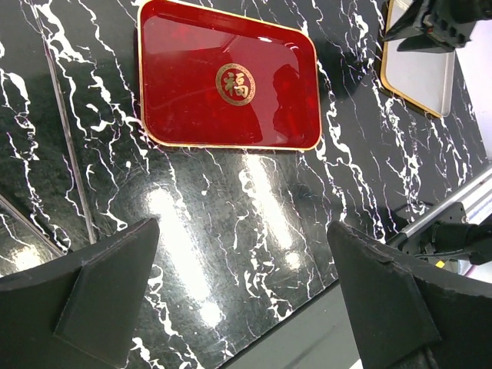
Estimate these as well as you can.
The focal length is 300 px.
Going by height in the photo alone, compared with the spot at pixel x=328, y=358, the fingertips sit higher.
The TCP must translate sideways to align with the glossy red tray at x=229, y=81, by 0.9 inches to the left.
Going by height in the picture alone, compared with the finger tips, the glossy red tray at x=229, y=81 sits higher.
